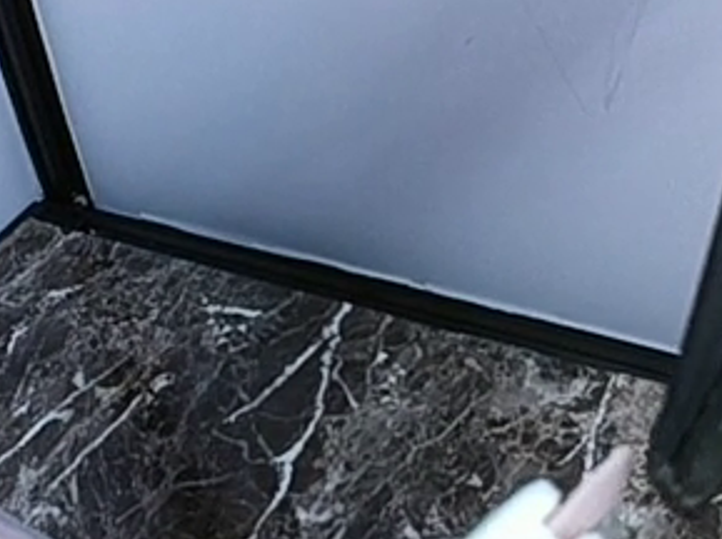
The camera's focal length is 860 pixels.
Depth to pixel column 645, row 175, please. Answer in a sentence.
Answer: I'd estimate 488 mm.
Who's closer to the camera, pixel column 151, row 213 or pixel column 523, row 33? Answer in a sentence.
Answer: Pretty sure it's pixel column 523, row 33.
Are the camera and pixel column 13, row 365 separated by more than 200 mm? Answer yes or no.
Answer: Yes.
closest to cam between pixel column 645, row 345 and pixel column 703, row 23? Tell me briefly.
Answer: Looks like pixel column 703, row 23.
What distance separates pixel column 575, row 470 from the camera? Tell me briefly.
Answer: About 437 mm.
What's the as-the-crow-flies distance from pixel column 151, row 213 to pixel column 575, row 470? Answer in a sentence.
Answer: I get 432 mm.
